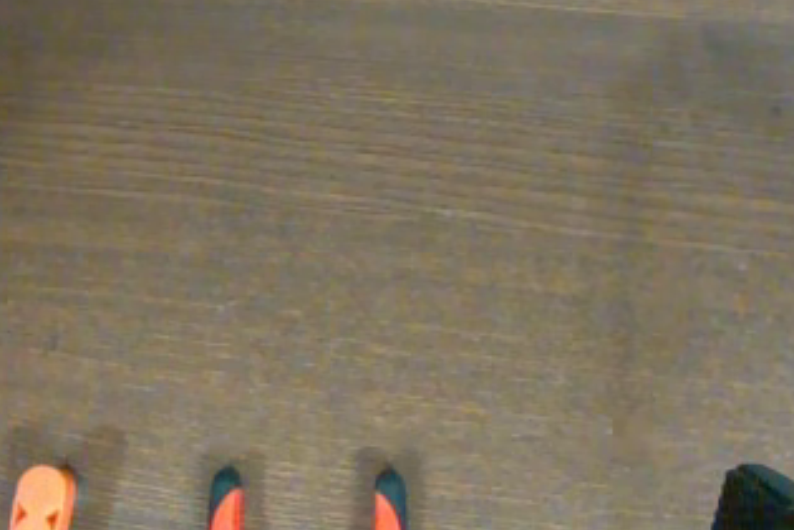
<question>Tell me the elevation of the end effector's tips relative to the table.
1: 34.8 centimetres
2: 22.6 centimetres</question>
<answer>2</answer>
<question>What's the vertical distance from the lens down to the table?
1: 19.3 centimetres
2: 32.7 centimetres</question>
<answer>2</answer>
